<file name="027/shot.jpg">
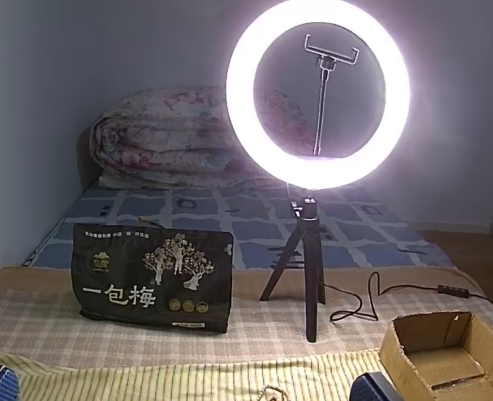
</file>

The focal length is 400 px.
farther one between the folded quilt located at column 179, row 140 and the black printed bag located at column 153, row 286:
the folded quilt
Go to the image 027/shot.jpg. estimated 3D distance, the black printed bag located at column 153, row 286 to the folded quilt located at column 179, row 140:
31.0 in
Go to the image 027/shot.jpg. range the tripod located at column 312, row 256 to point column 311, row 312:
3.2 in
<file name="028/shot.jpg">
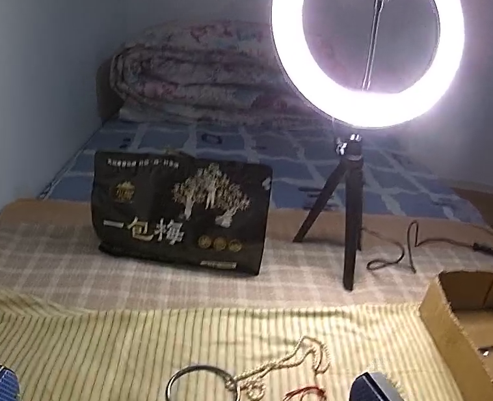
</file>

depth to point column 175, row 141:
41.5 in
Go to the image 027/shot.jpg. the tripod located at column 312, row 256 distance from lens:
22.7 in
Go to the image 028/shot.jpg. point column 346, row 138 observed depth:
20.3 in
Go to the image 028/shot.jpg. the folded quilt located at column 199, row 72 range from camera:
46.2 in
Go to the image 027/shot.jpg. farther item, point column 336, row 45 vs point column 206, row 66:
point column 206, row 66
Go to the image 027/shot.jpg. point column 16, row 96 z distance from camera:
28.4 in
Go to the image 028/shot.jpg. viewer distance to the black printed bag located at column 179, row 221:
20.2 in
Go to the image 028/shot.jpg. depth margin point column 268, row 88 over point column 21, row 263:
29.0 in
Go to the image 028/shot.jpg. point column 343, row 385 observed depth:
14.8 in
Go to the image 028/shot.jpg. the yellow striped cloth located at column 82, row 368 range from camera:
13.7 in
